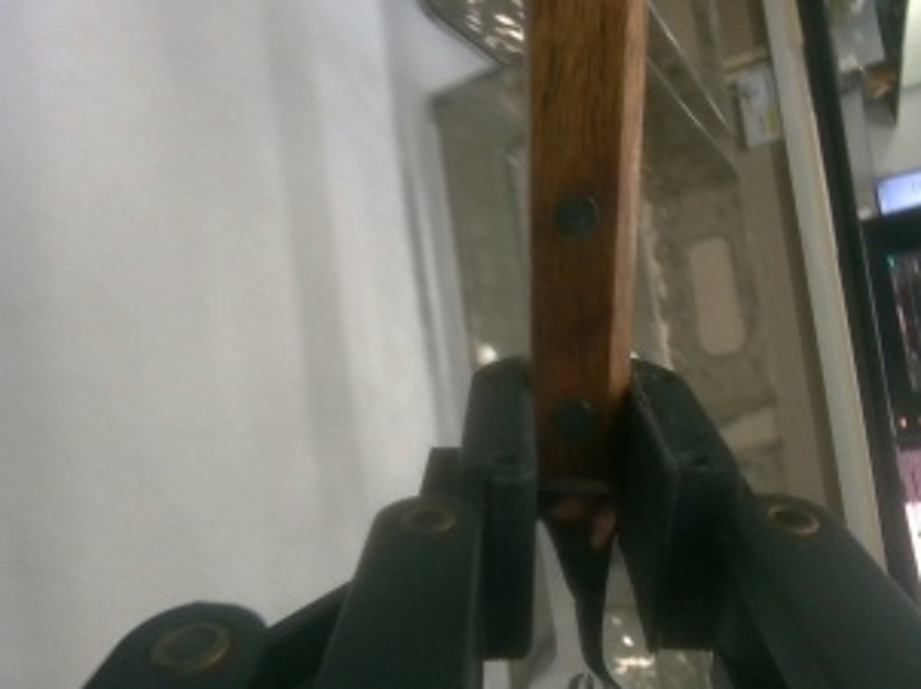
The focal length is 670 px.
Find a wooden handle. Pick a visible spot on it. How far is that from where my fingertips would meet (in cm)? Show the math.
Where the fingertips would meet: pixel (565, 406), depth ≈ 11.2 cm
Wooden handle: pixel (582, 32), depth ≈ 7.7 cm
Ahead = object depth - fingertip depth = 7.7 - 11.2 = -3.5 cm
Right of the fingertips ≈ -0.1 cm
Down from the fingertips ≈ -4.6 cm
Straight-line distance = √(ahead² + right² + down²) = √((-3.5)² + (-0.1)² + (-4.6)²) = 5.8 cm
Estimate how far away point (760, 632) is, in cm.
6.8
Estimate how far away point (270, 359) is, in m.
0.18
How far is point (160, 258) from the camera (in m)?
0.15
